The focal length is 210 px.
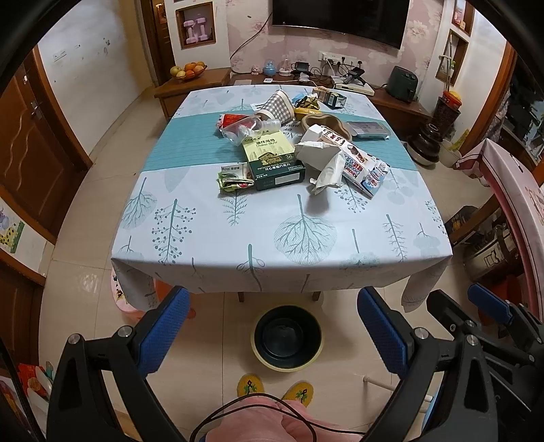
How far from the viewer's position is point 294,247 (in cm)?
30.9

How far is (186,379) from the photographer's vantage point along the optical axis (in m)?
0.70

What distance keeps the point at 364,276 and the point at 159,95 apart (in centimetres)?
153.6

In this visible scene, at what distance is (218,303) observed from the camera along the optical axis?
88.0 centimetres

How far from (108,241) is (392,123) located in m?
2.29

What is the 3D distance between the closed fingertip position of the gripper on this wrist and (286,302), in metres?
0.81

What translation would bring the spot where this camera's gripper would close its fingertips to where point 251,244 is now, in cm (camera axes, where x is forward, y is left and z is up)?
(18.0, 3.0, 1.3)

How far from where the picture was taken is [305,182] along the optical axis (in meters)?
0.37

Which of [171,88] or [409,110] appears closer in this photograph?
[171,88]

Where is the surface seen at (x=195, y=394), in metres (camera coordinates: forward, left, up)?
(0.662, 0.332, -0.716)

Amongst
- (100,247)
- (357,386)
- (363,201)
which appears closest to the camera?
(363,201)

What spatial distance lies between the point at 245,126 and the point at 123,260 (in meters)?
0.34

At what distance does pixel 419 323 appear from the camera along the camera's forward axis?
0.80 metres

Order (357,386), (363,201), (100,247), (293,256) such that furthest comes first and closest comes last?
1. (100,247)
2. (357,386)
3. (363,201)
4. (293,256)

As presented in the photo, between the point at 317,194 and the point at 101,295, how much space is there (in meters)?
1.23

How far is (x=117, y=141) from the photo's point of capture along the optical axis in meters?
1.57

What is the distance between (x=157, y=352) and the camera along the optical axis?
70 mm

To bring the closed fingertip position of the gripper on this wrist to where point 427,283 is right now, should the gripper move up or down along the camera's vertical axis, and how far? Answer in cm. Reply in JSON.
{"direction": "down", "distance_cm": 8.8}

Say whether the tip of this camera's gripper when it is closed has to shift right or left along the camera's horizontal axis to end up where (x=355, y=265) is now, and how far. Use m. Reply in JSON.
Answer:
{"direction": "right", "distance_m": 0.129}

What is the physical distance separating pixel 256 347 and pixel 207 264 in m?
0.45

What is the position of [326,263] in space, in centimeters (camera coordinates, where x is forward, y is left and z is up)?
(29.8, -8.1, -4.9)

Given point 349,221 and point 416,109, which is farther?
point 416,109

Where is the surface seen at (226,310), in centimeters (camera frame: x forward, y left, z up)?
(86.7, 19.7, -35.3)

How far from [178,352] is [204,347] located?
0.13 metres

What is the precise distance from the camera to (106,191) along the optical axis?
4.045 ft

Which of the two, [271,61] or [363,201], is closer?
[363,201]

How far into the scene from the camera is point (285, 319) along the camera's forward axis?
805mm
